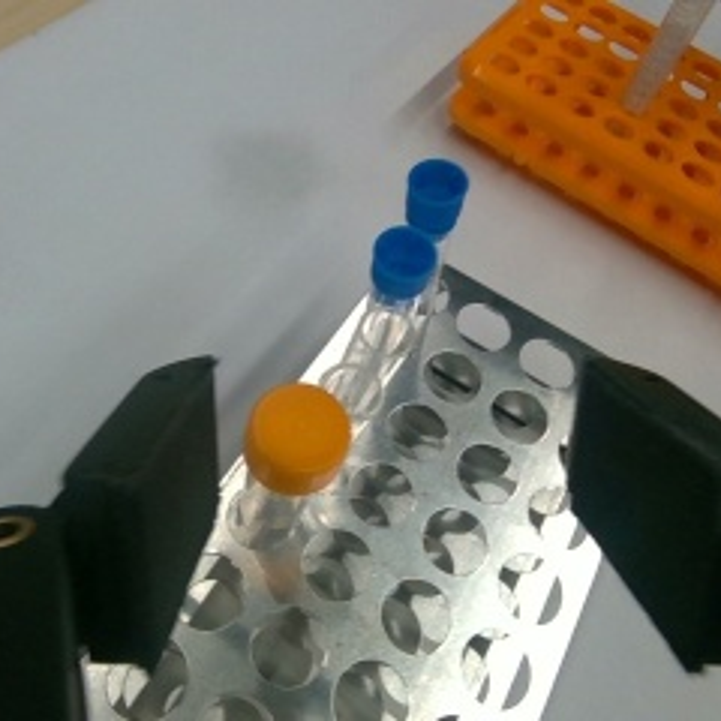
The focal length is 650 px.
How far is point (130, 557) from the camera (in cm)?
6.8
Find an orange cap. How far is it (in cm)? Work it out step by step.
Pixel: (298, 422)
Edge pixels: (297, 386), (297, 494)
Apparent span = 494 - 386 = 108 px
Actual span ~ 2.2 cm
Depth = focal length * actual span / apparent span = 650 * 2.2 / 108 = 13.2 cm
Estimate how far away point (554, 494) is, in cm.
19.1
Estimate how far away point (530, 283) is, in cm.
32.9
